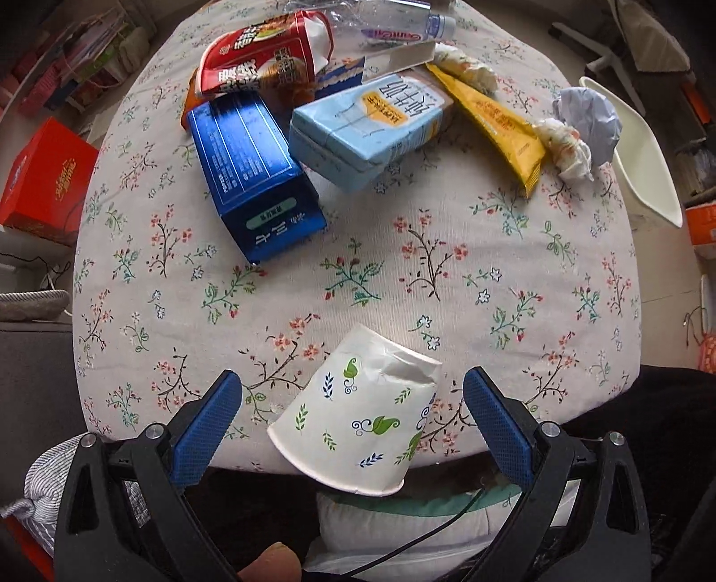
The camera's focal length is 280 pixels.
1. Give the 3D distance separating the spot at (452, 256) and the spot at (395, 123).
97 mm
2. For this image, determine the depth of the spot at (391, 169).
191 mm
3. Are the camera and the spot at (343, 240) separated by more than 90 mm? (Y/N)
Y
4. What's the range from the camera to the spot at (193, 274)?
187 mm
5. If you measured straight from the spot at (387, 379) to the spot at (391, 169) with a ruler, what would you get?
149 mm
6. Out of the spot at (452, 256) and the spot at (395, 123), which one is the farther away?
the spot at (452, 256)
7. What's the camera depth reading for the spot at (464, 442)?
174 mm
